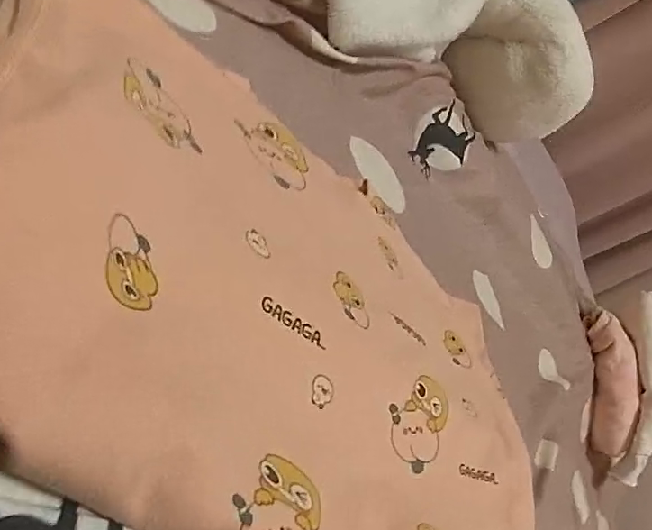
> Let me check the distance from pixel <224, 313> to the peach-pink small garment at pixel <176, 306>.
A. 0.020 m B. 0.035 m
A.
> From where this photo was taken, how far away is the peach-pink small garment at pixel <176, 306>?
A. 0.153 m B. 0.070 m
A.
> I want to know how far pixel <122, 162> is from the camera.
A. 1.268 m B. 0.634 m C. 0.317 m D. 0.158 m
D.
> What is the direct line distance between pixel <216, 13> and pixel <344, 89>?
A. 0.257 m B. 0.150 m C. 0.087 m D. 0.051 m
B.
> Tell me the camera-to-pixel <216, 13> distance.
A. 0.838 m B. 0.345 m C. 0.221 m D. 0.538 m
B.
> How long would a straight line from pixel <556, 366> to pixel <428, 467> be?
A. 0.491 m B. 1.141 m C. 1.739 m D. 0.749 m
A.
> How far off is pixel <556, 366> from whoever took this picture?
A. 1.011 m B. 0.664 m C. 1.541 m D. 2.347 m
B.
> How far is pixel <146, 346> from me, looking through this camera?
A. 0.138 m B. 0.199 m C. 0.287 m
A.
